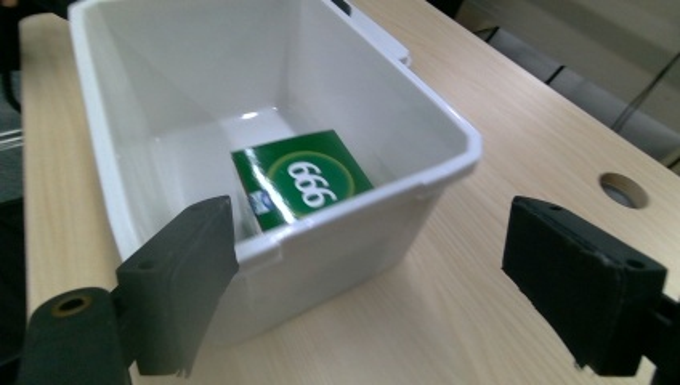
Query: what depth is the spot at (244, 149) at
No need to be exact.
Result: ~23 cm
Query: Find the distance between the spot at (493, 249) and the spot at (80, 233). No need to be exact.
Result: ~33 cm
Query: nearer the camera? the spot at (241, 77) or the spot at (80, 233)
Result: The spot at (80, 233)
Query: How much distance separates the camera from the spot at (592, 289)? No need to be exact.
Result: ~7 cm
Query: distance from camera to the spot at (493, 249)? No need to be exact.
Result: ~29 cm
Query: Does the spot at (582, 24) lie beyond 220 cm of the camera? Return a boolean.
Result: False
